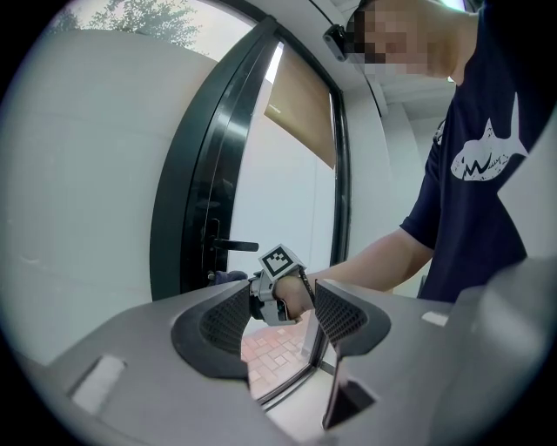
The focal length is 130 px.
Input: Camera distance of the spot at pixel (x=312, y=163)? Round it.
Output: Around 64 cm.
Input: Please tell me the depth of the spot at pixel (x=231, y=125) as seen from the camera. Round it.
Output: Around 31 cm.
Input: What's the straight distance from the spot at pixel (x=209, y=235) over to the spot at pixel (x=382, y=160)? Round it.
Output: Around 110 cm.
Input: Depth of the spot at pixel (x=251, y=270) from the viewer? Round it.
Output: Around 41 cm.
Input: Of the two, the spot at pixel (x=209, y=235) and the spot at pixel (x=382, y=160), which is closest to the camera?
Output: The spot at pixel (x=209, y=235).
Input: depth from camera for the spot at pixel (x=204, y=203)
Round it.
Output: Around 27 cm.
